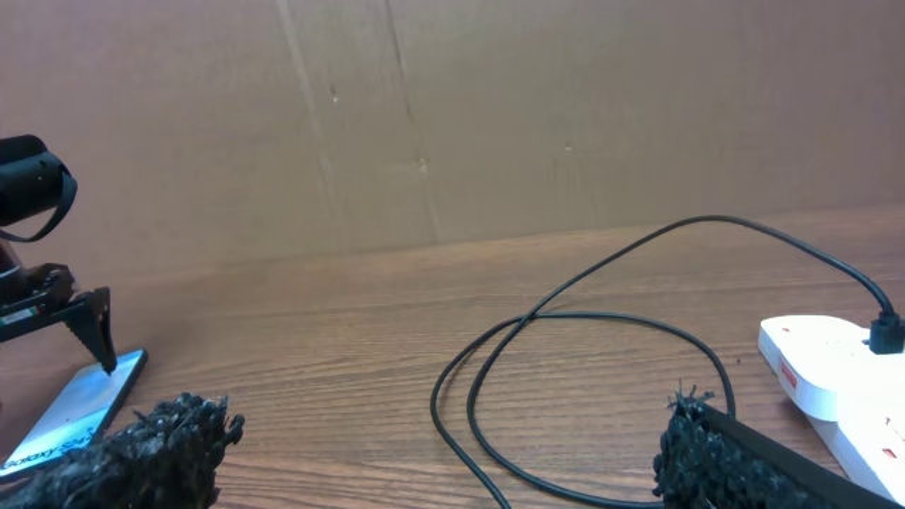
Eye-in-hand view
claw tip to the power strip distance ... 28 cm
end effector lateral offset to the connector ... right 24 cm
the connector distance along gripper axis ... 14 cm
